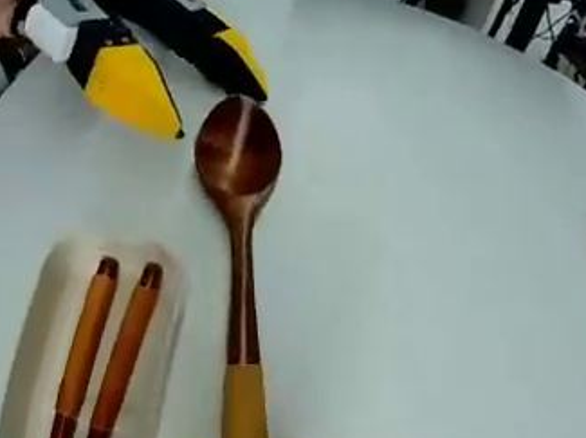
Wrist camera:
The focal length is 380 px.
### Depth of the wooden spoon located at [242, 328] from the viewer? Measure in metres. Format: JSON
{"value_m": 0.127}

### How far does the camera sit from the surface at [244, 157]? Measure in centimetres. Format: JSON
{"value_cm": 16.8}

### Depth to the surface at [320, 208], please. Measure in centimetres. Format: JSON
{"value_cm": 17.2}

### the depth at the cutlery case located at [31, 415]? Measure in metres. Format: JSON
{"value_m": 0.099}

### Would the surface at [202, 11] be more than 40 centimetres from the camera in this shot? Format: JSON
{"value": false}

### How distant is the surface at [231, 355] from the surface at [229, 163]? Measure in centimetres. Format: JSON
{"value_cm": 8.4}

